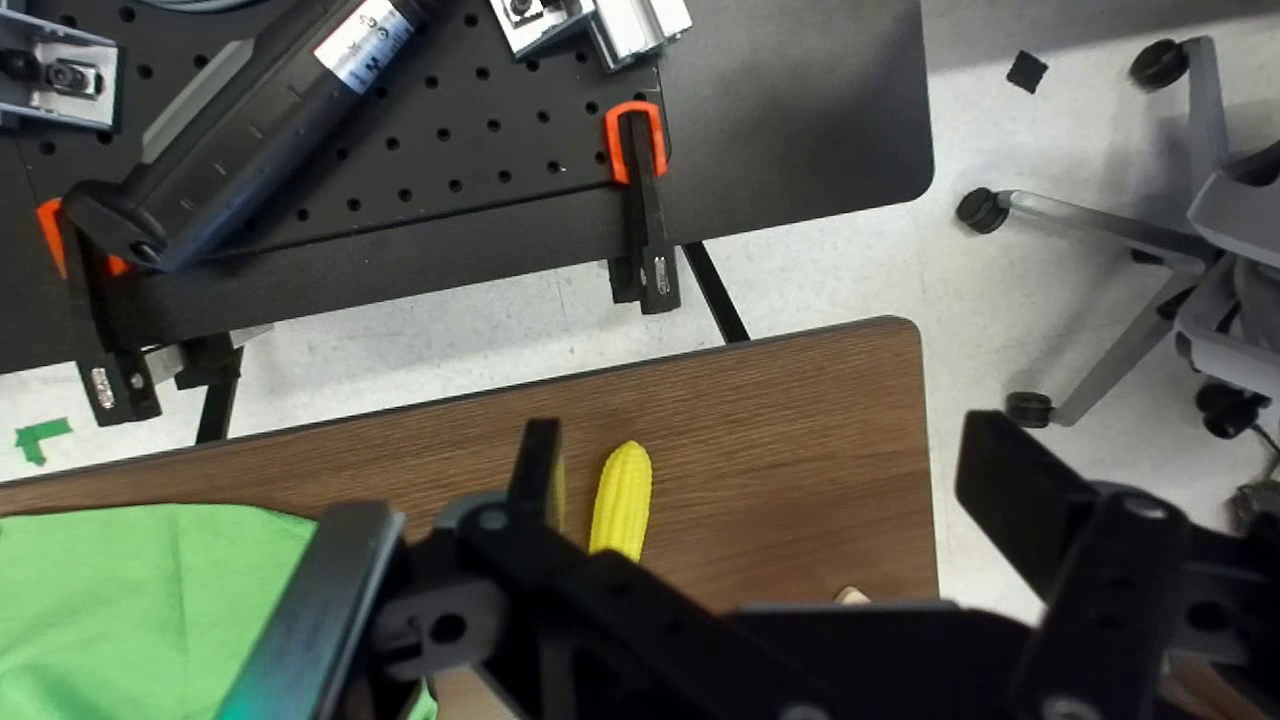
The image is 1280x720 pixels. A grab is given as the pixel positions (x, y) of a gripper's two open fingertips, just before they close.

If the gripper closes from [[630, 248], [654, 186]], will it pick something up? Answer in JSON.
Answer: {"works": false, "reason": "too_narrow"}

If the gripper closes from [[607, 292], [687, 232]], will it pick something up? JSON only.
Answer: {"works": true}

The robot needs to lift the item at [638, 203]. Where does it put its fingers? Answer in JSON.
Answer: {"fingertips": [[611, 214], [672, 205]]}

